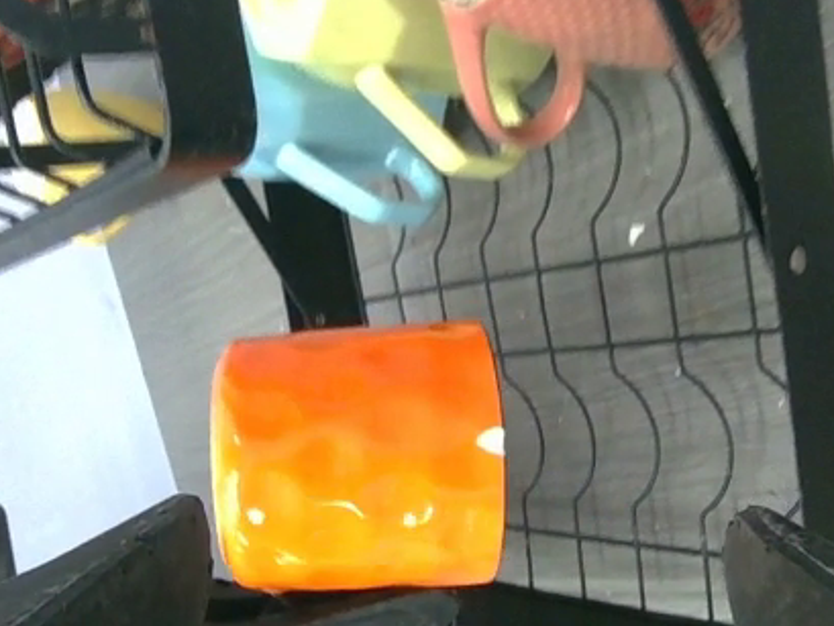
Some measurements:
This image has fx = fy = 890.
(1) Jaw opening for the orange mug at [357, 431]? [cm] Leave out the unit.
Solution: 8.7
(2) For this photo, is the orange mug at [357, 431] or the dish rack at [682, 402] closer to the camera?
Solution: orange mug
